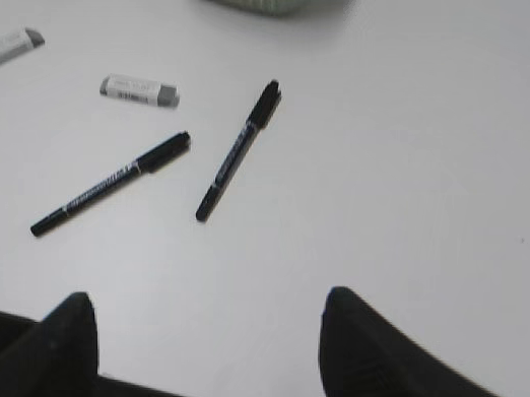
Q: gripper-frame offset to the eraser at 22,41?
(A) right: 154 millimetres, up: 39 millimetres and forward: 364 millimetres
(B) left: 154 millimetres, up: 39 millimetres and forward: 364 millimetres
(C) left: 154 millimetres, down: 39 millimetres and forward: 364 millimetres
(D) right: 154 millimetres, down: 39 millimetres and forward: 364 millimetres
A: B
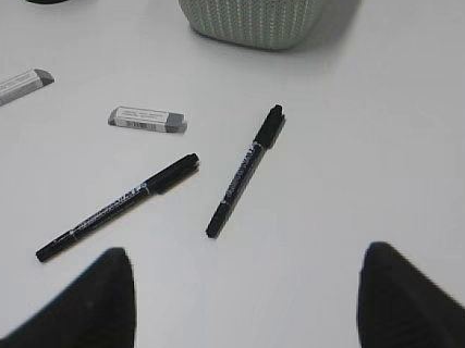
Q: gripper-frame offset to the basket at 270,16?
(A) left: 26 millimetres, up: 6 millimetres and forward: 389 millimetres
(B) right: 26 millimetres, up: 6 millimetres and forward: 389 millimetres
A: B
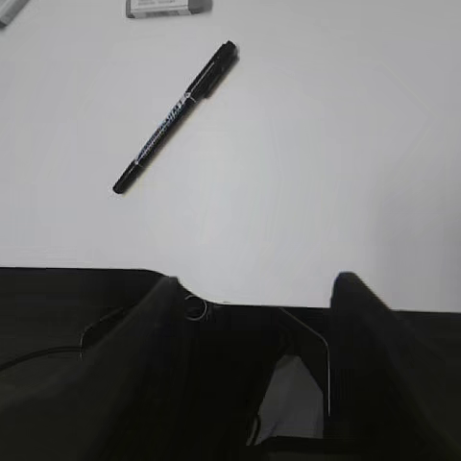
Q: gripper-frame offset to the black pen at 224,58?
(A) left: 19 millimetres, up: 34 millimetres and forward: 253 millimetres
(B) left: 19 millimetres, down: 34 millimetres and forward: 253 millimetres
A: A
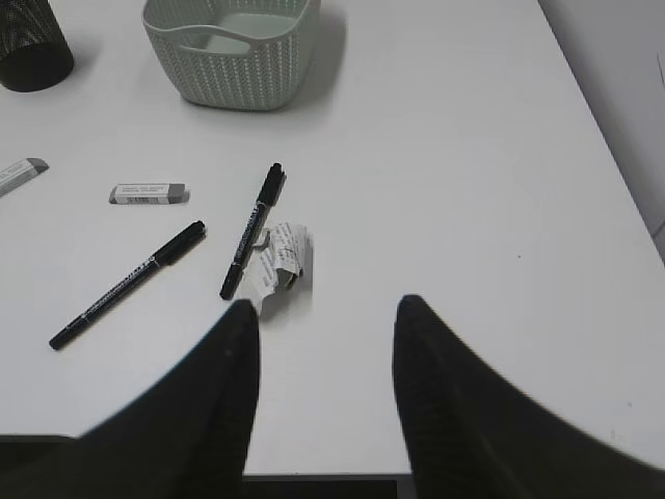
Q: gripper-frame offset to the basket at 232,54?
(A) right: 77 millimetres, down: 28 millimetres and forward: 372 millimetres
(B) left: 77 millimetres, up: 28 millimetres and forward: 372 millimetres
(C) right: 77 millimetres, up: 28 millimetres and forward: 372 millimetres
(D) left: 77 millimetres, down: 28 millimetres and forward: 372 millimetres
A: B
